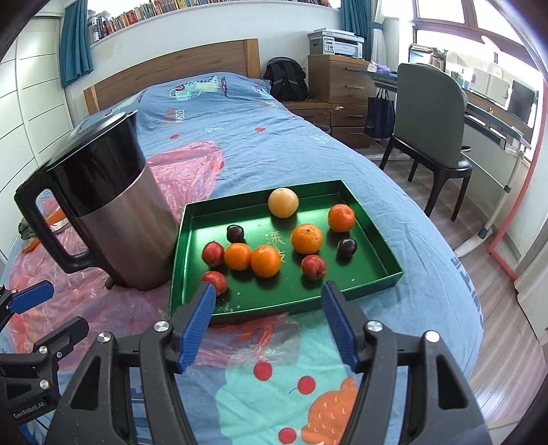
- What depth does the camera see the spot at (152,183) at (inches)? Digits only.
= 9.8
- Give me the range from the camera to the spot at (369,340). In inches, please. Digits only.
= 2.6
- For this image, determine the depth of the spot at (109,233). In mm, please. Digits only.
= 204
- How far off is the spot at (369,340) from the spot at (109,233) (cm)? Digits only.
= 27.1
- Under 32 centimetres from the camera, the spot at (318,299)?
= yes
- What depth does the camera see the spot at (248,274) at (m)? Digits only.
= 0.287
